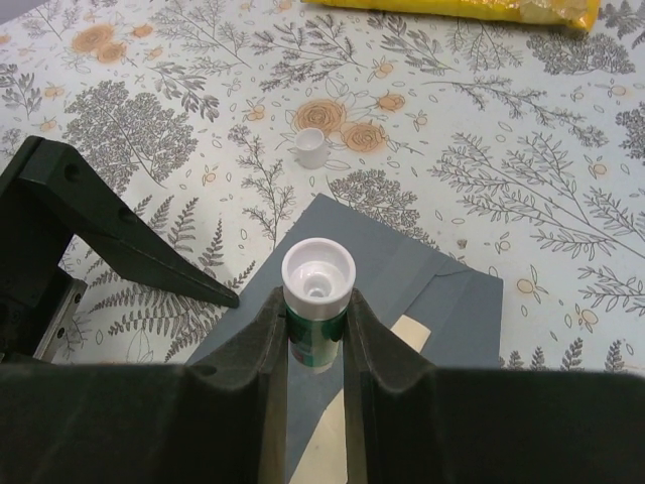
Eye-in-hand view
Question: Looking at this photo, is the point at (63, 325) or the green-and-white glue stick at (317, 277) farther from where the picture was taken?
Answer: the point at (63, 325)

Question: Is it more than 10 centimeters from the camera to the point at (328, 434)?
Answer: yes

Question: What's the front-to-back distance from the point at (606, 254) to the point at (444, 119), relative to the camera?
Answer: 6.3 centimeters

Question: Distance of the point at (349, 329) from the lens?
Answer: 10.7 centimeters

